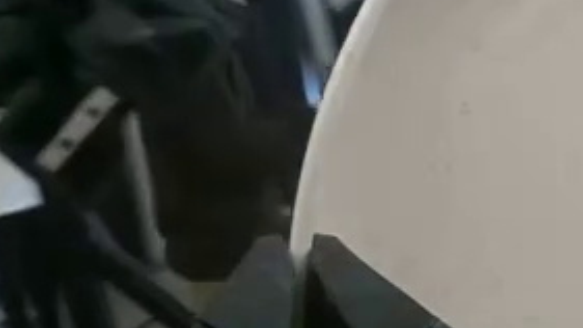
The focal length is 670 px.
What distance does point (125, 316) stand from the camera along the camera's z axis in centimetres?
63.5

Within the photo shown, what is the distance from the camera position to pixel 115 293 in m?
0.628

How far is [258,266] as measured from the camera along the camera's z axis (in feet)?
0.299

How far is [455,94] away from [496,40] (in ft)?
0.045

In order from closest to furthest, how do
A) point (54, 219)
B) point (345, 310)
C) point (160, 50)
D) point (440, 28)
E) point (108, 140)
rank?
point (345, 310) < point (440, 28) < point (160, 50) < point (108, 140) < point (54, 219)

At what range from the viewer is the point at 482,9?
5.11 inches

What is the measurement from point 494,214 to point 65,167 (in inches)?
9.36

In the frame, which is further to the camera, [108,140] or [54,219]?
[54,219]

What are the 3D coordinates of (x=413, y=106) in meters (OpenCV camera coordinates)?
(0.023, -0.011, 0.126)

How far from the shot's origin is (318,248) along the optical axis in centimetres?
9.9

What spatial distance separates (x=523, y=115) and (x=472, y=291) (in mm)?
36

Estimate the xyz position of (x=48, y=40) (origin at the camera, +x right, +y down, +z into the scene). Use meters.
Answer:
(-0.128, -0.065, 0.346)

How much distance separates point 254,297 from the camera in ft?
0.265

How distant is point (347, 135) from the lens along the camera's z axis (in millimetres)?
115

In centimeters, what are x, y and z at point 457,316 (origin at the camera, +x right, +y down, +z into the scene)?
(3.2, 3.0, 13.3)

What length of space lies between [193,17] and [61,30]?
10.2 cm

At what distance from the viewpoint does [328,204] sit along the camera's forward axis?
0.117 metres

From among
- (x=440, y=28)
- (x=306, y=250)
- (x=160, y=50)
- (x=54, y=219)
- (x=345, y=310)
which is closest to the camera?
(x=345, y=310)

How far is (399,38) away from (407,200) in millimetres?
30

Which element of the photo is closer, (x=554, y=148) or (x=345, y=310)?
(x=345, y=310)

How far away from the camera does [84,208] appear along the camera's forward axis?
0.328 m

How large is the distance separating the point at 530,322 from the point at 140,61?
0.213 m

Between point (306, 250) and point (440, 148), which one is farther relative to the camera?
point (440, 148)
